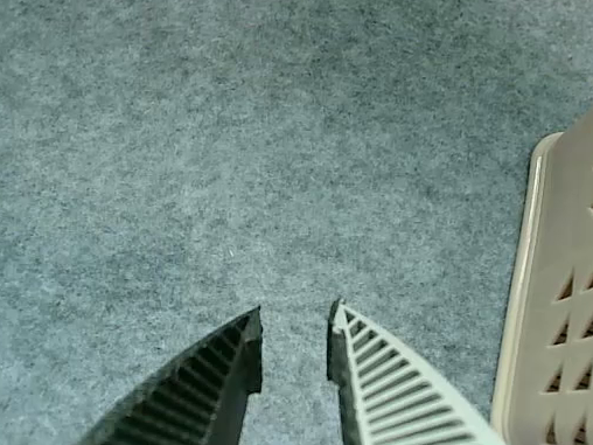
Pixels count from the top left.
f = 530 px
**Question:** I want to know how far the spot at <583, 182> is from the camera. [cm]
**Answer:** 18.3cm

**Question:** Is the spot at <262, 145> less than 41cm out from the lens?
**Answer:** yes

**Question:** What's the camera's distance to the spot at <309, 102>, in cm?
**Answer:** 23.1cm

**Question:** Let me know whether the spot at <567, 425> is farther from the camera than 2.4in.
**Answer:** yes

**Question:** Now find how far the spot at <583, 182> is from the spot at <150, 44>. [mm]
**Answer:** 181mm

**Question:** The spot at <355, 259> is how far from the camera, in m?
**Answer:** 0.207m

